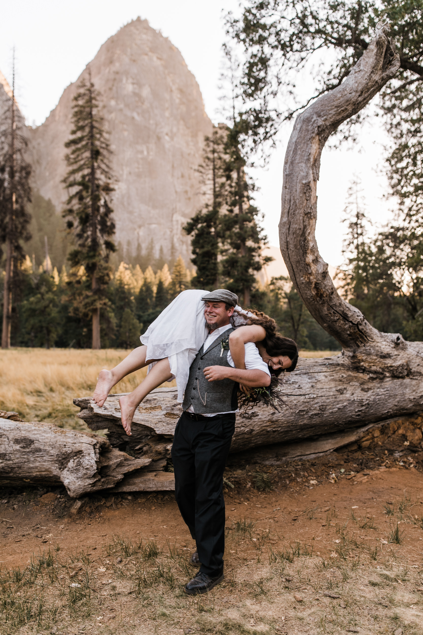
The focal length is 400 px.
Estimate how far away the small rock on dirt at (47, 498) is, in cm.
476.6
